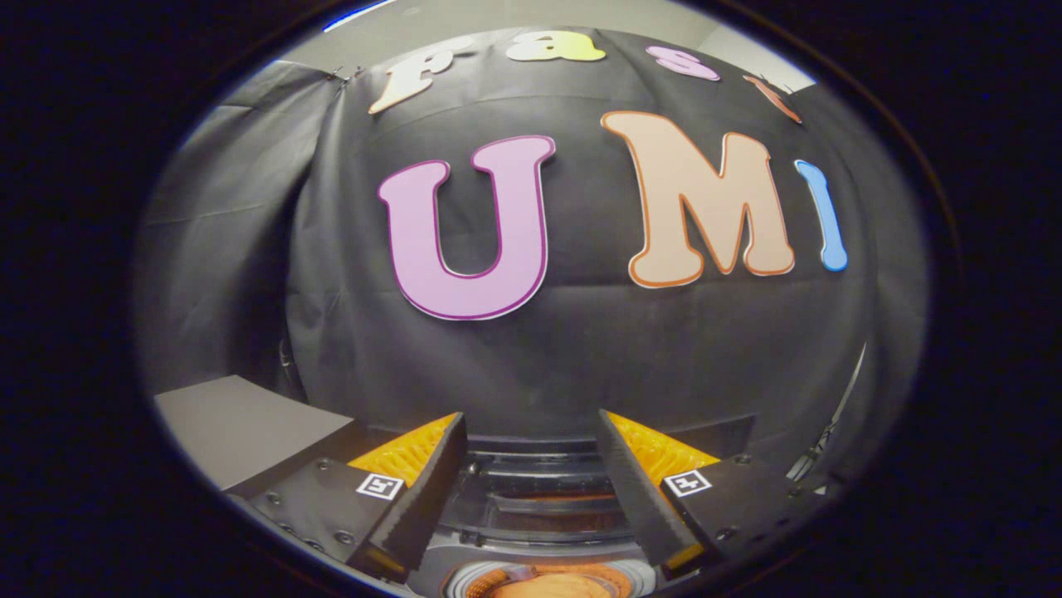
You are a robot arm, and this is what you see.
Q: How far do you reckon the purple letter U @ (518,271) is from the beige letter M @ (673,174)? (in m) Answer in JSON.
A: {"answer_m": 0.263}
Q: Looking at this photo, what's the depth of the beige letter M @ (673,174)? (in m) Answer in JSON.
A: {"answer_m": 0.288}
